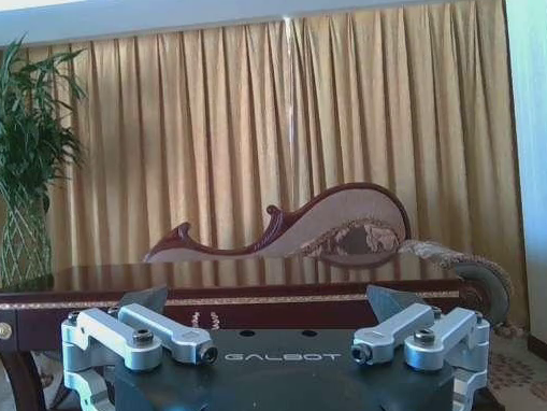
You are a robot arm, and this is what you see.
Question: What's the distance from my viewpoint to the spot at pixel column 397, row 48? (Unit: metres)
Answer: 3.113 metres.

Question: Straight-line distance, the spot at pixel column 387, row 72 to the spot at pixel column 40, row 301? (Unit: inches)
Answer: 110.8 inches.

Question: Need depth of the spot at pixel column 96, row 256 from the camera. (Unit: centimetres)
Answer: 320.9 centimetres.

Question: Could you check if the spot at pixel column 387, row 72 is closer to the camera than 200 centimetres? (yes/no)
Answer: No.

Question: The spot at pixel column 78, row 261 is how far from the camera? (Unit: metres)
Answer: 3.179 metres.

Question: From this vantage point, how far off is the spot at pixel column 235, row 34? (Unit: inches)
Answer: 124.5 inches.

